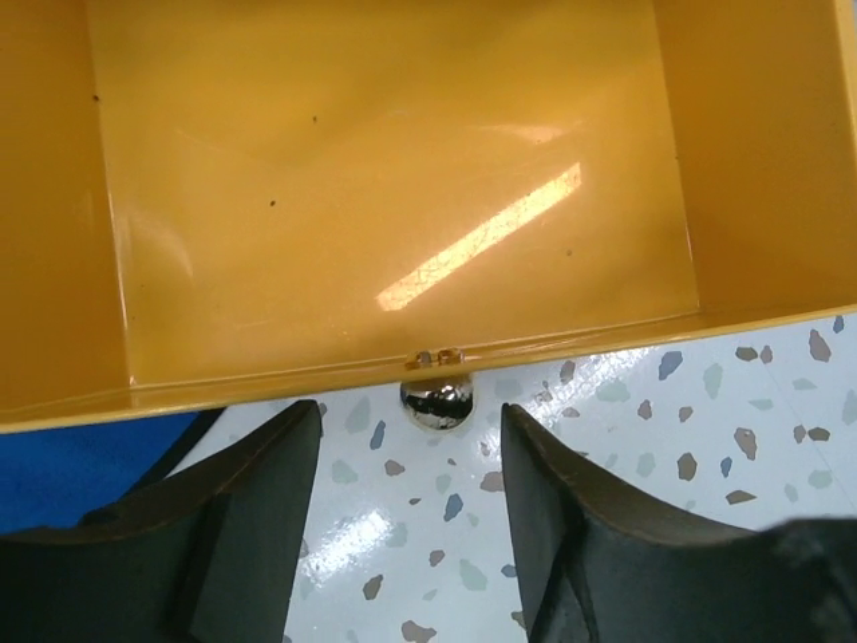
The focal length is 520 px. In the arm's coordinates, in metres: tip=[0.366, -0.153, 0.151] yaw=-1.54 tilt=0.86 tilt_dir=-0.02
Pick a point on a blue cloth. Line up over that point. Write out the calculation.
Blue cloth: at (60, 474)
Going straight down, the gripper lands at: (408, 411)
Gap right in the picture ≈ -0.179 m
Gap up in the picture ≈ -0.051 m
Picture right, in the arm's axes = (cos(yaw), sin(yaw)) = (cos(-1.54), sin(-1.54)) = (0.031, -1.000)
Picture up, in the arm's axes = (-sin(yaw), cos(yaw)) = (1.000, 0.031)
Move = gap right · picture right + gap up · picture up = -0.179 · (0.031, -1.000) + (-0.051) · (1.000, 0.031) = (-0.057, 0.177) m
Target = tip + move = (0.366, -0.153) + (-0.057, 0.177) = (0.309, 0.024) m
Length of the move = √((-0.057)² + 0.177²) = 0.186 m
Lined up to begin with (within 0.02 m)? 0.186 ≥ 0.02, so no
